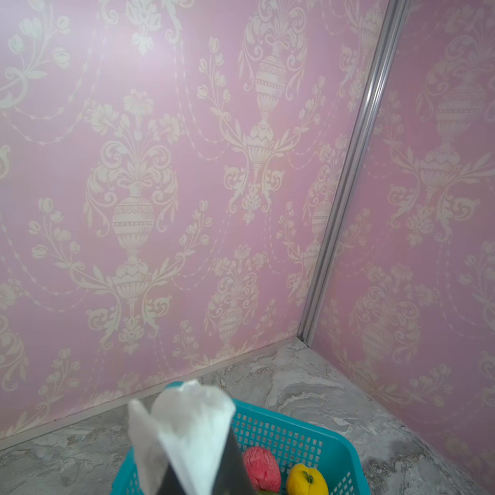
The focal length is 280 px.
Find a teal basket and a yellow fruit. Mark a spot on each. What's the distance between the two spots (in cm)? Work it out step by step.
Teal basket: pixel (298, 442), depth ≈ 50.2 cm
Yellow fruit: pixel (304, 480), depth ≈ 45.8 cm
Gap across the image ≈ 3.0 cm
Depth gap = 50.2 - 45.8 = 4.4 cm
Total distance = sqrt(gap across the image^2 + depth gap^2) = sqrt(3.0^2 + 4.4^2) = 5.3 cm
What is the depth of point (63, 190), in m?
0.456
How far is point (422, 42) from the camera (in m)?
0.644
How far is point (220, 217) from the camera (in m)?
0.633
